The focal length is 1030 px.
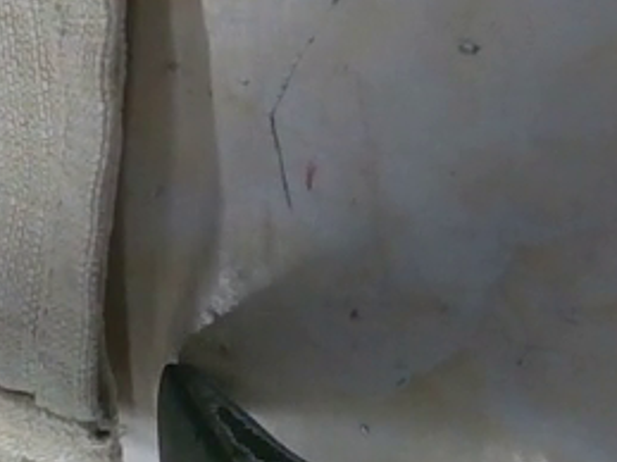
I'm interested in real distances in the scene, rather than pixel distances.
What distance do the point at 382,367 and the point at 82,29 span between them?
0.180ft

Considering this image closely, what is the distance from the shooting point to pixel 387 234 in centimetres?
12.0

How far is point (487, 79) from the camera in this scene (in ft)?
0.346

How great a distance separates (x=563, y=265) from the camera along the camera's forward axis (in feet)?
0.370

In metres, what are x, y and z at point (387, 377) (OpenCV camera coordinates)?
(0.009, 0.018, 0.131)

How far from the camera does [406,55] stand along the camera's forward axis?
10.7 centimetres

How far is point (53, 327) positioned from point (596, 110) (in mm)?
83

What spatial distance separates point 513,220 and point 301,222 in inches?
0.95

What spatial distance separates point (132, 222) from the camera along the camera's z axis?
137 millimetres

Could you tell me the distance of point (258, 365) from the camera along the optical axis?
0.460 feet

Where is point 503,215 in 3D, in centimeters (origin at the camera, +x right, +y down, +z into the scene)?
(1.9, -0.2, 11.3)

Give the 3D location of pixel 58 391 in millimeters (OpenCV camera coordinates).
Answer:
(-39, 25, 157)

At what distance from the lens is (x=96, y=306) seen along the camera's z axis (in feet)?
0.474

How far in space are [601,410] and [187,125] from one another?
5.5cm

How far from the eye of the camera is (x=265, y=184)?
4.87 inches

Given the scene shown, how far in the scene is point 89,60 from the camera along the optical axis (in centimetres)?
12.4
